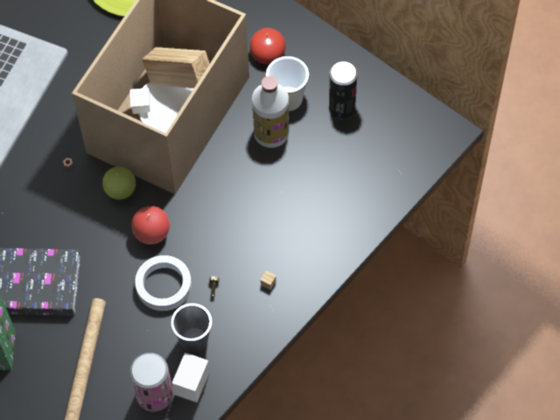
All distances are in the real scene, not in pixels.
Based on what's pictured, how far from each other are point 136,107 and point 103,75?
0.371ft

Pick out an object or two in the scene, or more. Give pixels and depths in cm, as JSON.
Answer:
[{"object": "cup", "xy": [290, 78], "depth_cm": 311.9}, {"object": "block", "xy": [175, 66], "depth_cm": 303.5}]

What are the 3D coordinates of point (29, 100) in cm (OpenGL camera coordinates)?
(-49.7, 21.8, -312.7)

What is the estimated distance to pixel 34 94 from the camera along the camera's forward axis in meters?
3.13

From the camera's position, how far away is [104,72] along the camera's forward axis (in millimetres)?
2975

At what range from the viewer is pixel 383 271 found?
3.62 metres

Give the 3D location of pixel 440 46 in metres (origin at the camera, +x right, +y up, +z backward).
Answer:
(0.303, 0.308, -2.974)

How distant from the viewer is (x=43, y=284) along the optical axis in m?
2.92

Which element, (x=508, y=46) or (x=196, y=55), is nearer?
(x=508, y=46)

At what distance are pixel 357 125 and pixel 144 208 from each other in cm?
46.1

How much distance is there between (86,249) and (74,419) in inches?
13.73

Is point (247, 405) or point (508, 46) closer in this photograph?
point (508, 46)

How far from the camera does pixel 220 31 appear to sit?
10.006ft

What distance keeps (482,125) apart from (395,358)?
67.9 cm

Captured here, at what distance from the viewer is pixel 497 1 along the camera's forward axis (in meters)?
2.73

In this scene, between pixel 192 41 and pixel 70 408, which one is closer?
pixel 70 408

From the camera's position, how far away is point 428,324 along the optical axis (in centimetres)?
355.9

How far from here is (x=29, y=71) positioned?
3.16 meters
